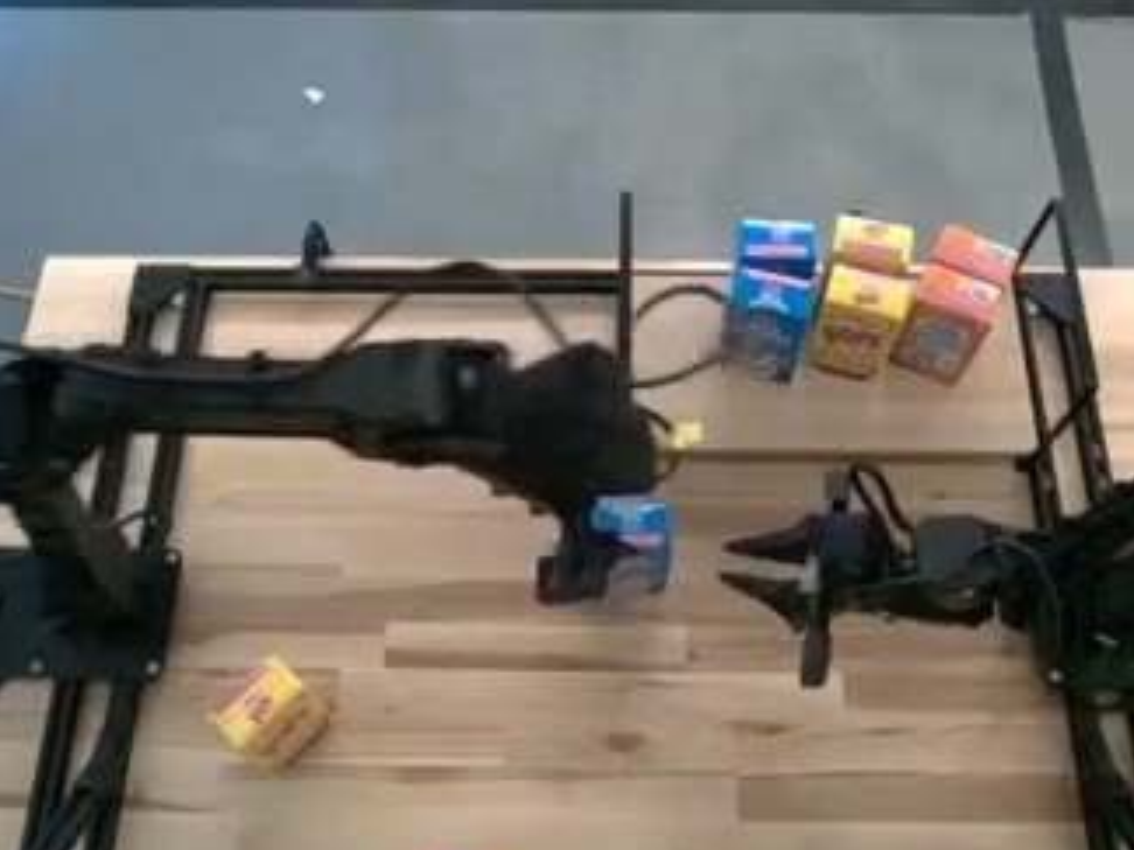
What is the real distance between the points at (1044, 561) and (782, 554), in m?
0.209
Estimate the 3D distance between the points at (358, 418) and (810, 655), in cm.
40.8
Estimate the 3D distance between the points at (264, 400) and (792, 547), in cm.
46.7
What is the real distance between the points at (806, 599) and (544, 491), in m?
0.257
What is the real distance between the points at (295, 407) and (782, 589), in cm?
43.4
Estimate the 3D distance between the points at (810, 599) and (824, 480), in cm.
10.1
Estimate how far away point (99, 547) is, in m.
0.899
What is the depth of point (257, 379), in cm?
68.1
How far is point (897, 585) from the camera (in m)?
0.887
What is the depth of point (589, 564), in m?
0.788
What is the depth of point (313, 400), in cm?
68.4
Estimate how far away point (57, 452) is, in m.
0.667
